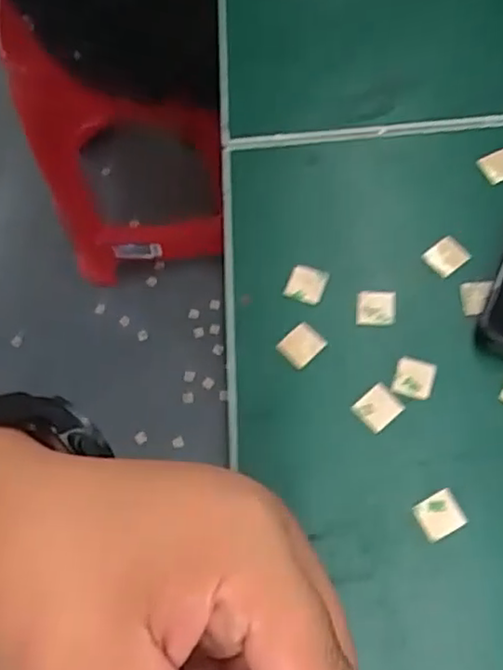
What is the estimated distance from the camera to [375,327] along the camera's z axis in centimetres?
28.7

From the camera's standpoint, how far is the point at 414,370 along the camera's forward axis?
27.7 centimetres

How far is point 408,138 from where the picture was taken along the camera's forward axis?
12.78 inches

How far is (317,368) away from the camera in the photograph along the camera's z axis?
0.932 feet

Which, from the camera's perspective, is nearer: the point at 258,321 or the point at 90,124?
the point at 258,321

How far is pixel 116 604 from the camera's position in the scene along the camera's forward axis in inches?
6.36

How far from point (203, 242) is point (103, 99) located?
0.919ft

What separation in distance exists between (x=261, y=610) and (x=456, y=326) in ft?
0.534

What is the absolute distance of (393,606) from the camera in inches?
9.50

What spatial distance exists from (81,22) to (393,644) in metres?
0.614

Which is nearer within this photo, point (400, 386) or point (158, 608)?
point (158, 608)

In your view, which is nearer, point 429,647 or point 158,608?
point 158,608

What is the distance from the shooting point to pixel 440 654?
23.4cm

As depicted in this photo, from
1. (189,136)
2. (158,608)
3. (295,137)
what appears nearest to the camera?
(158,608)

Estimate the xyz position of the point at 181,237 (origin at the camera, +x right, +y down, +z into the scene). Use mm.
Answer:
(-103, -147, 1011)

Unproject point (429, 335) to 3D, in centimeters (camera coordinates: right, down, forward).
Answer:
(7.7, 0.0, 28.1)

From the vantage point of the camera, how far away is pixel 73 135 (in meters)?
0.861

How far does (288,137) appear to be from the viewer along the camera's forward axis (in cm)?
32.9

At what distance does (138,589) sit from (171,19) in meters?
0.553

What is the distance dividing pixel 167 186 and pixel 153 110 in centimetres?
46.0

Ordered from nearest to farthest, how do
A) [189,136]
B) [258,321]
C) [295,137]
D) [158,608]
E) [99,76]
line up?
[158,608]
[258,321]
[295,137]
[99,76]
[189,136]

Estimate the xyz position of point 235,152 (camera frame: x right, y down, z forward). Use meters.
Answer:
(-0.007, -0.092, 0.338)

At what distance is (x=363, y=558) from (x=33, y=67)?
2.362 feet
